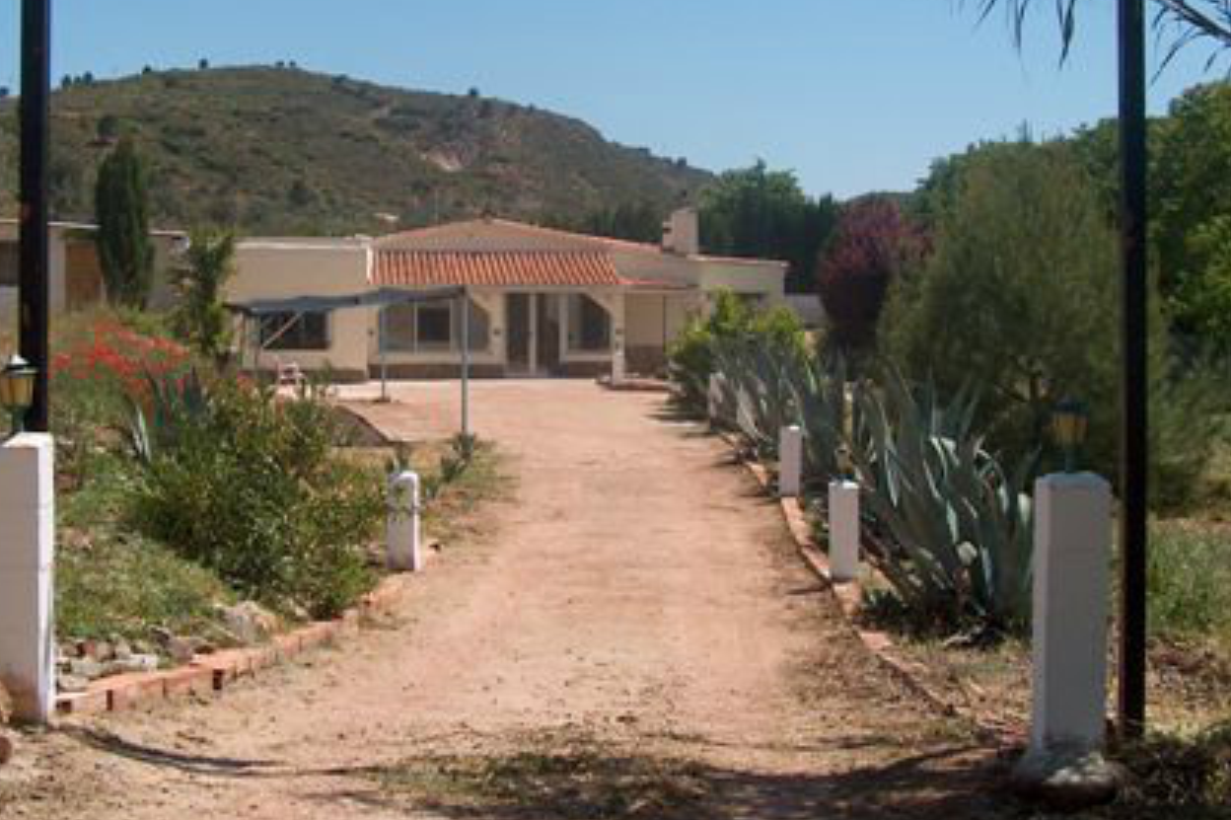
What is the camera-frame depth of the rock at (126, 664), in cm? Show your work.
Opposite edges: (92, 669), (160, 662)
Real size across the view ≈ 30.6 cm
Apparent size = sqrt((160 - 92)^2 + (669 - 662)^2) = 68 px
Focal length ≈ 1770 px
Depth = focal length * real size / apparent size = 1770 * 30.6 / 68 = 796.5 cm
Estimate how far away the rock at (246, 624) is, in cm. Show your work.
Opposite edges: (221, 621), (279, 621)
Real size across the view ≈ 30.8 cm
Apparent size = 279 - 221 = 58 px
Depth = focal length * real size / apparent size = 1770 * 30.8 / 58 = 939.9 cm
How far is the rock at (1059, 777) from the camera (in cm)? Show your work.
Opposite edges: (1010, 780), (1122, 780)
Real size across the view ≈ 37.5 cm
Apparent size = 1122 - 1010 = 112 px
Depth = focal length * real size / apparent size = 1770 * 37.5 / 112 = 592.6 cm
